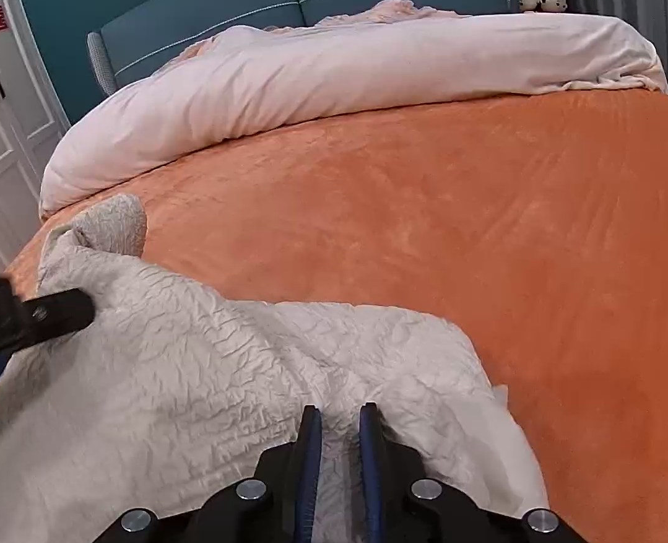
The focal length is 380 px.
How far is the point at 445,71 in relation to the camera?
24.66 inches

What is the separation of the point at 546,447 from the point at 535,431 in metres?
0.01

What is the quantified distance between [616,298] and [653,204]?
176 mm

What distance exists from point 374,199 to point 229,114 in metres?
0.49

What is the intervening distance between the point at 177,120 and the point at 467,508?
2.856 feet

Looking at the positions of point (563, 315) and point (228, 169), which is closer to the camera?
point (563, 315)

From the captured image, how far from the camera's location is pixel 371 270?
309 mm

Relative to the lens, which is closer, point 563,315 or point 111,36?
point 563,315

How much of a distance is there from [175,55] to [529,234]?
172.8 cm

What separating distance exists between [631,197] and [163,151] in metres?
0.88

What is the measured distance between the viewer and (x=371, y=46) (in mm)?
638

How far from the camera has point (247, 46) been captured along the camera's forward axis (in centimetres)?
76.5

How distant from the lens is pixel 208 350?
122mm

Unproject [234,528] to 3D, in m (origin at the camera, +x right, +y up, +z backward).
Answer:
(-0.021, -0.051, -0.062)

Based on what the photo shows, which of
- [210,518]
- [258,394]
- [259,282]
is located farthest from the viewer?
[259,282]

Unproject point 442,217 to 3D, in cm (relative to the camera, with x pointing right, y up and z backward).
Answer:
(10.2, 5.3, -34.8)

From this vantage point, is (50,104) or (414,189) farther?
(50,104)

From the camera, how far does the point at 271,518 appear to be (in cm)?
6.8

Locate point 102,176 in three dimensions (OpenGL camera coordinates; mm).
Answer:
(-597, 265, -837)

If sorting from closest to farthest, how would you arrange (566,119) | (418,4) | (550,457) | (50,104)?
(550,457)
(566,119)
(418,4)
(50,104)

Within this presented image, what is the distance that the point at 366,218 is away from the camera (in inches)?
14.84

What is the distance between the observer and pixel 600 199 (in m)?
0.32

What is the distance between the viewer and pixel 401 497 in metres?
0.07
